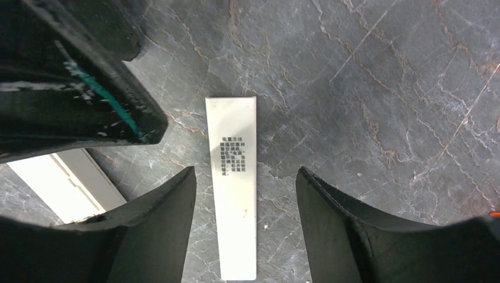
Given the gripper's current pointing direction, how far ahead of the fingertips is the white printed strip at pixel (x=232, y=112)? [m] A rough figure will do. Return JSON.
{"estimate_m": 0.03}
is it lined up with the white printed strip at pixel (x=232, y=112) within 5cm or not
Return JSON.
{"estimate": true}
